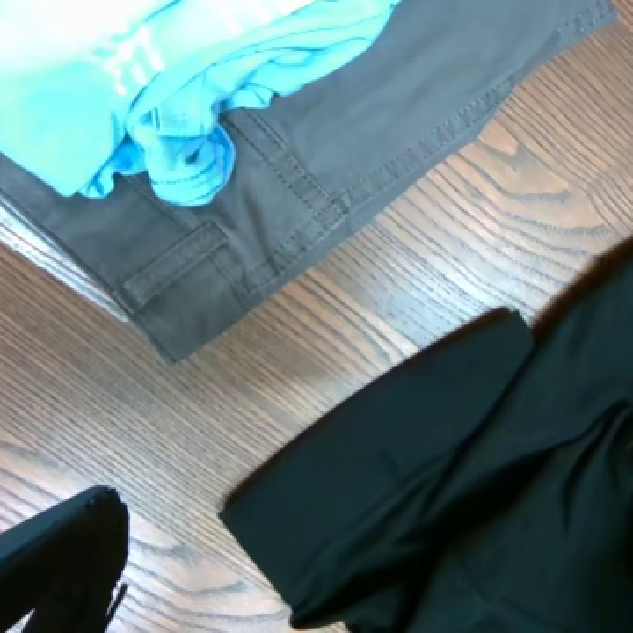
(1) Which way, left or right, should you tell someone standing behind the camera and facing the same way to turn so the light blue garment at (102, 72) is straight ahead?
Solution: Left.
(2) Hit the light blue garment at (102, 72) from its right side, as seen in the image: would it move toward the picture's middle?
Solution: No.
